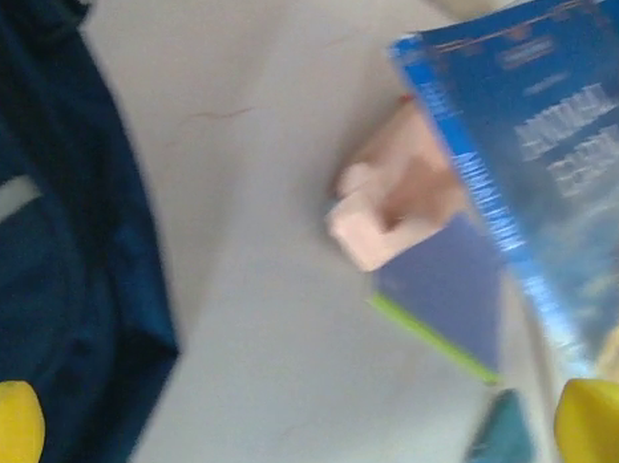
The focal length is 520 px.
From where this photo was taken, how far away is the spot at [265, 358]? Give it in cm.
33.2

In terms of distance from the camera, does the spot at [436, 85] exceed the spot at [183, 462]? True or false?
false

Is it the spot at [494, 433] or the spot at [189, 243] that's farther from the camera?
spot at [494, 433]

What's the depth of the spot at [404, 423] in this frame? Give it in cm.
41.9

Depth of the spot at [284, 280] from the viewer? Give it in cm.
35.9

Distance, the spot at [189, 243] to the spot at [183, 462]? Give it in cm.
12.0

